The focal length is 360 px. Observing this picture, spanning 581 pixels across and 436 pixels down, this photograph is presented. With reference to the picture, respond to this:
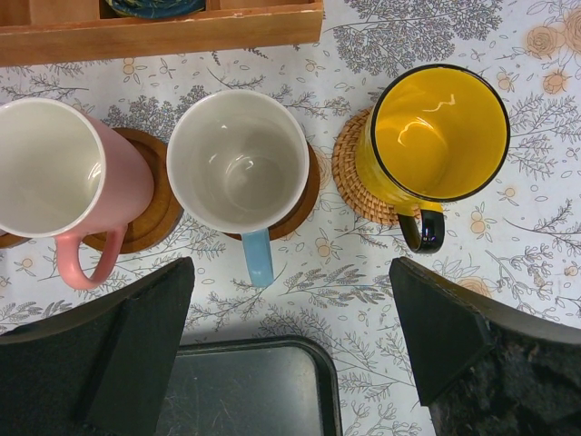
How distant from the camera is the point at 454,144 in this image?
284 millimetres

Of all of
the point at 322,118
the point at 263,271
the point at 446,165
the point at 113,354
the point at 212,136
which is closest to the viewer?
the point at 113,354

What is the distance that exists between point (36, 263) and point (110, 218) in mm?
138

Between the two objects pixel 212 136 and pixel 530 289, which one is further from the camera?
pixel 530 289

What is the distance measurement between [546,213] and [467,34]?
0.17m

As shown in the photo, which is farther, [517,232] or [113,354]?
[517,232]

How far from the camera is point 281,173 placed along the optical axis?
0.30 m

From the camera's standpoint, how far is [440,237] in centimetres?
23.0

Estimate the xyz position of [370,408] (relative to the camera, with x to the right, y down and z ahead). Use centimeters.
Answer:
(6.8, 16.4, 31.1)

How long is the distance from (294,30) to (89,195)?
21.8 cm

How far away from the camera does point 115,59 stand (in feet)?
1.04

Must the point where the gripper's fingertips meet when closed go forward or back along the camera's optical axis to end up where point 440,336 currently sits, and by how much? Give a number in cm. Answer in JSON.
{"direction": "back", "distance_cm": 5.0}

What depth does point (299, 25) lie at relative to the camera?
287 mm

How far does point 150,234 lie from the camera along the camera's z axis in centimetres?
30.1

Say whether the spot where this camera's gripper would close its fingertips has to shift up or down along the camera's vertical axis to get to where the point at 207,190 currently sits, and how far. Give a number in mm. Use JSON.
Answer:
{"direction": "up", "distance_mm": 42}

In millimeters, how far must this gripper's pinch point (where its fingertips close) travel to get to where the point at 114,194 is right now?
139

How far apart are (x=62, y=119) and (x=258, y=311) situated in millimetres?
204

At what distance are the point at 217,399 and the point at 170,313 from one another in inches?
8.94

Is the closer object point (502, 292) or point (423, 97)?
point (423, 97)

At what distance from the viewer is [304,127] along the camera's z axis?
12.41 inches

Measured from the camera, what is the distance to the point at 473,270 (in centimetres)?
31.3

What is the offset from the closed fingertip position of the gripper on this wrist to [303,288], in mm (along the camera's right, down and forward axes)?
(9, 40, 164)

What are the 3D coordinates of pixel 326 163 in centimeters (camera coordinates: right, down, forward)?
(2.9, -5.1, 31.4)

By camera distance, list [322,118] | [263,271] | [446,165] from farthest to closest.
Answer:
[322,118], [446,165], [263,271]

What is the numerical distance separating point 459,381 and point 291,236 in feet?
0.76

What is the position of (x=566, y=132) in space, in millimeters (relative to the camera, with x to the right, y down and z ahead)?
(244, -81, 315)

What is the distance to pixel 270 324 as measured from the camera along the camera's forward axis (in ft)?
1.03
